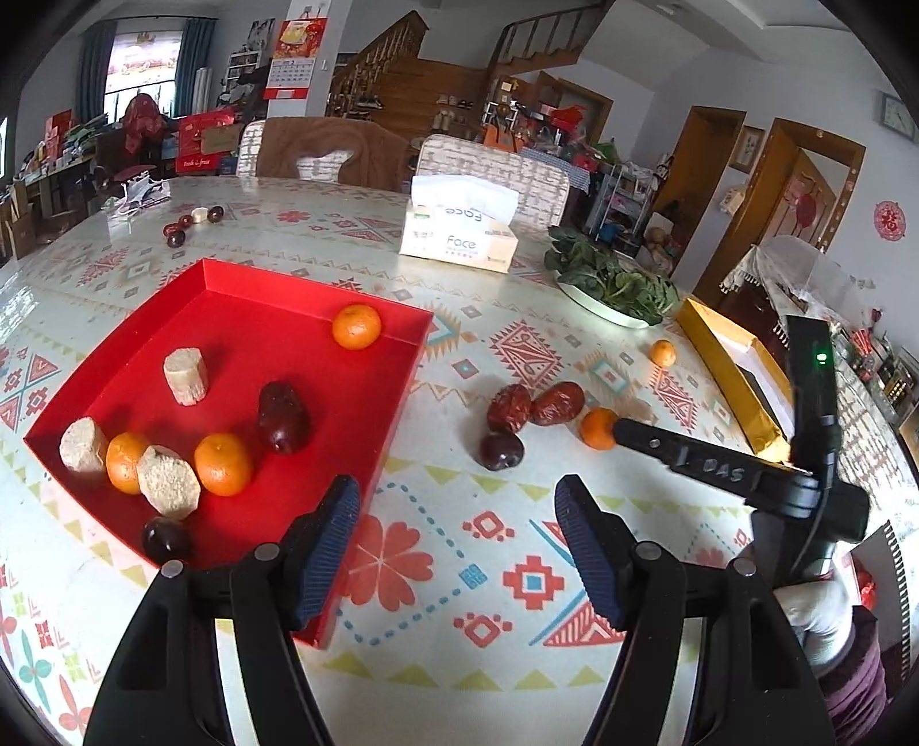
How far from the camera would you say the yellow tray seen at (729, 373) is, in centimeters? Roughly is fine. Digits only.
38
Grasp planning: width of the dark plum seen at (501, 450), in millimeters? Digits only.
29
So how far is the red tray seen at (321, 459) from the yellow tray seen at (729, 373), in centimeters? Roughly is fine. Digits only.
50
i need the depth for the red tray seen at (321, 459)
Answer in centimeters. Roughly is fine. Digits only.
19
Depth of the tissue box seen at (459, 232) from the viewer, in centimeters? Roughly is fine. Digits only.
39
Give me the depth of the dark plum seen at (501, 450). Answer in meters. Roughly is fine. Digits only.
0.21
